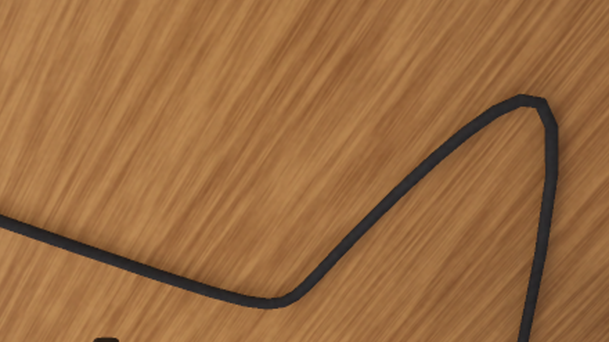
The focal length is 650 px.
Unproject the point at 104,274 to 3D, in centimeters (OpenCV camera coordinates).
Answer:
(-8.3, 4.3, 26.5)

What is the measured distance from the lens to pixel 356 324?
0.946 feet

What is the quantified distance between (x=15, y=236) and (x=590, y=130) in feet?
0.76

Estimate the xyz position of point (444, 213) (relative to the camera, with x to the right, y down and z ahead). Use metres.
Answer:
(0.058, 0.018, 0.269)

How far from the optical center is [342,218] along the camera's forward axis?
10.44 inches

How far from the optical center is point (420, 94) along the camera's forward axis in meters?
0.25

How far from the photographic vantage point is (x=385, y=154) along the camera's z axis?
0.26 meters

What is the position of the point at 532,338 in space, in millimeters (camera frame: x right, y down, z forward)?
(106, 78, 302)

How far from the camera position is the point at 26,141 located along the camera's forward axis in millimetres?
238

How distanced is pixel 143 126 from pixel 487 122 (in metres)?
0.13

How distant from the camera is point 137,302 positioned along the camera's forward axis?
272 mm

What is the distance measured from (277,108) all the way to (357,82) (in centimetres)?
3.1

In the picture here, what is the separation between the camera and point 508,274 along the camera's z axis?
285mm

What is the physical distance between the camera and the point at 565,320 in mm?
299

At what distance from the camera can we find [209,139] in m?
0.24
